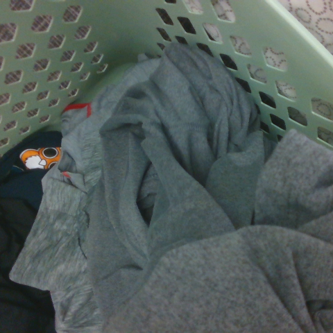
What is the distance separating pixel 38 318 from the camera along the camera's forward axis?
0.534 metres

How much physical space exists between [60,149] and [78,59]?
0.134 meters

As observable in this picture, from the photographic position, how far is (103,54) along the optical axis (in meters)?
0.505

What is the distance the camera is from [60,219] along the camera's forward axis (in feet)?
1.755

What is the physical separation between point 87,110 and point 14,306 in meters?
0.255

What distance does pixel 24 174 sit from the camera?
1.834 ft

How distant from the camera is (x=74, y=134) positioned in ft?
1.718

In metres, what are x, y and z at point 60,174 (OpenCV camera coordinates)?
(-0.133, 0.010, 0.533)

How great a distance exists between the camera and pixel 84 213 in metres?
0.512

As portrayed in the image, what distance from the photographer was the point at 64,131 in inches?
21.39

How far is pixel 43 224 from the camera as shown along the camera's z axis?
1.780 feet

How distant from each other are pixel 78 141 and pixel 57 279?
16.8 centimetres

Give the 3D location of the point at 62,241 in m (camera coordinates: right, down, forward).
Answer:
(-0.128, 0.092, 0.527)

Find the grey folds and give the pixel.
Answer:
(193, 208)

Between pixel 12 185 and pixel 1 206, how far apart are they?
3.0cm
